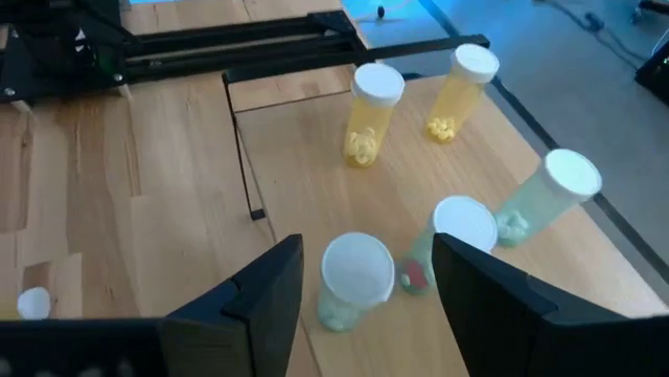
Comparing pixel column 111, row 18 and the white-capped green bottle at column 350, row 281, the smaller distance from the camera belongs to the white-capped green bottle at column 350, row 281.
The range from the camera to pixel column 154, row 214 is 33.8 centimetres.
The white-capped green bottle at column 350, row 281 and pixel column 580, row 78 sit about 250.8 centimetres from each other.
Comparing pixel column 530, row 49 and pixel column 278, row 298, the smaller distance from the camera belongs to pixel column 278, row 298.
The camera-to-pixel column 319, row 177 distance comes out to 20.9 centimetres.
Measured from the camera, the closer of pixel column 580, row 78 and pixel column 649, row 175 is pixel column 649, row 175.
